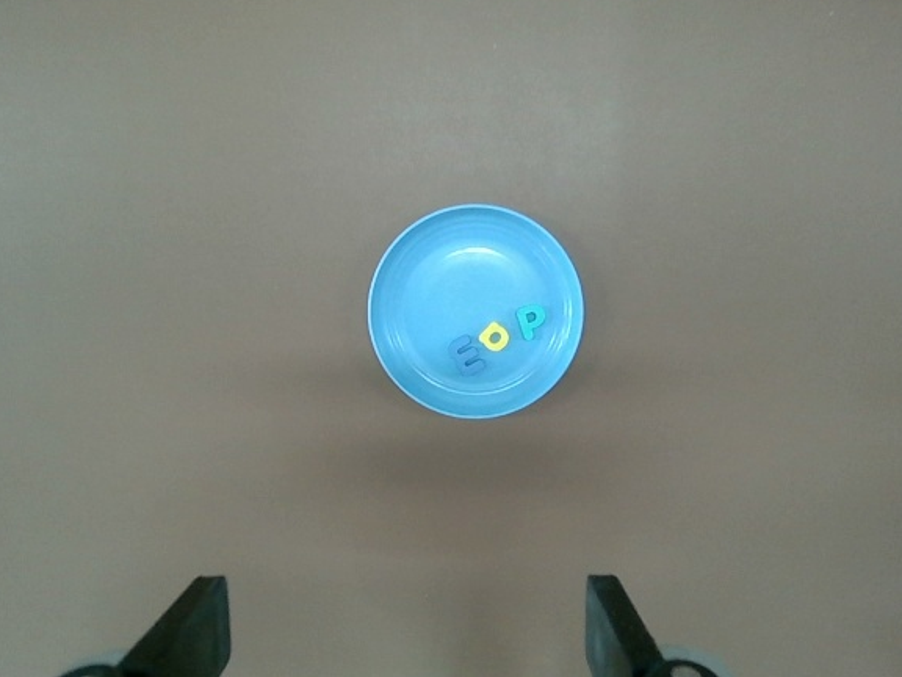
If we only count the gripper's forward direction, how far is the blue plate located at (412, 275) from the fingertips? (in m)
Answer: 0.415 m
Do the fingers need to come up or go down in the wrist cam's view to aim at the blue plate located at (412, 275)?
Answer: up
